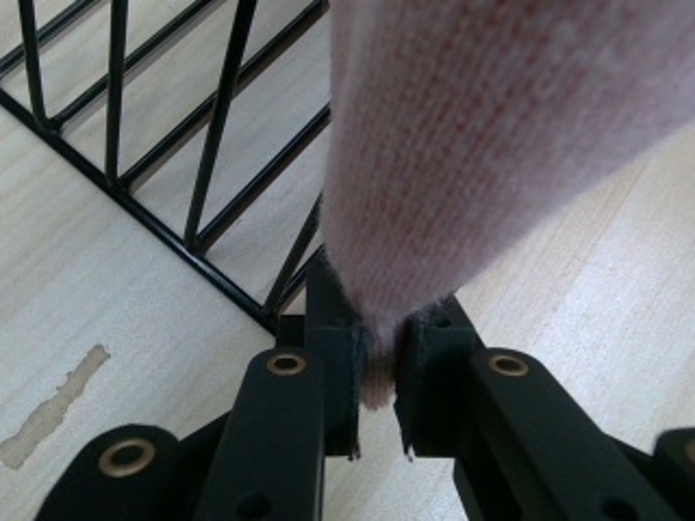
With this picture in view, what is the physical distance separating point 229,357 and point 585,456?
106 millimetres

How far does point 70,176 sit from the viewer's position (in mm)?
149

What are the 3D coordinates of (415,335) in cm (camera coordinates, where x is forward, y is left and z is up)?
(7.8, -1.1, -1.2)

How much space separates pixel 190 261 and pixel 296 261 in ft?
0.107

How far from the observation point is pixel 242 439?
5.6 cm

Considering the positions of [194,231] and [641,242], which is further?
[641,242]

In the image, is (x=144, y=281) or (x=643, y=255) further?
(x=643, y=255)

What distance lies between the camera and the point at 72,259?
0.141m

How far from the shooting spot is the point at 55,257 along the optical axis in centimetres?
14.1

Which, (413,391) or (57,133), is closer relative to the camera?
(413,391)

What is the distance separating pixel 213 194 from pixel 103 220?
3.6 centimetres

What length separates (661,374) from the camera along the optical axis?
0.154 meters

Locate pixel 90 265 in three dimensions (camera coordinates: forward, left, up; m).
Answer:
(0.141, 0.079, -0.002)

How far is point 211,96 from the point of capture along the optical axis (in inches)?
6.28

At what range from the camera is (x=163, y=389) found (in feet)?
0.440

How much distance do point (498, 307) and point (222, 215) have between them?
9.3cm

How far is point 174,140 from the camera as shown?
0.510 ft
